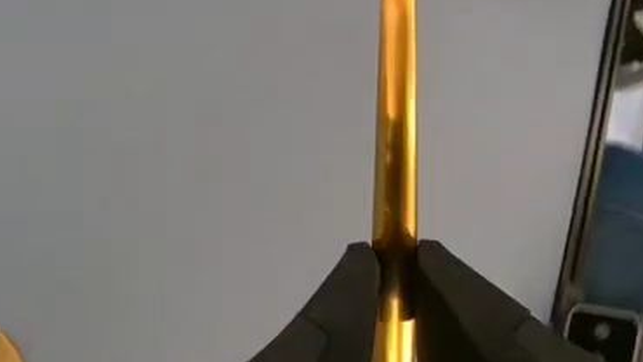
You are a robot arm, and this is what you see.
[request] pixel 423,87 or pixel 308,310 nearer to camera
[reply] pixel 308,310
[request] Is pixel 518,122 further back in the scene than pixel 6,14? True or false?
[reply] true
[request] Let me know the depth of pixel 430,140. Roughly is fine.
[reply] about 302 mm
